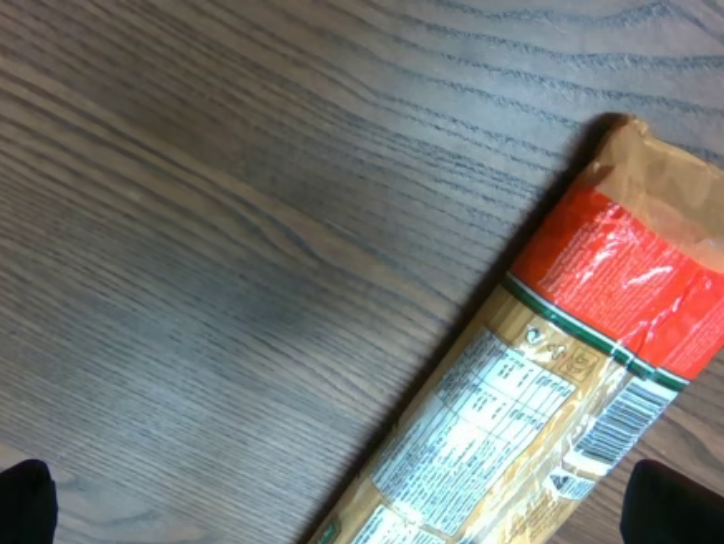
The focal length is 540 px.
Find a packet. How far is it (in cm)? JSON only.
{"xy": [665, 264], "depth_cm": 17.8}
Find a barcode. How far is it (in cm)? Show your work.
Position in the image: (643, 400)
Opposite edges: (584, 468), (657, 384)
Size in pixels = √((657 − 584)² + (468 − 384)²) = 111 px
Physical size ≈ 4.3 cm
Depth = focal length × physical size / size in pixels = 540 × 4.3 / 111 = 20.9 cm
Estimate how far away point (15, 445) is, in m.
0.248
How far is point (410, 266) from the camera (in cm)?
21.5
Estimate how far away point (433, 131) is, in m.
0.198
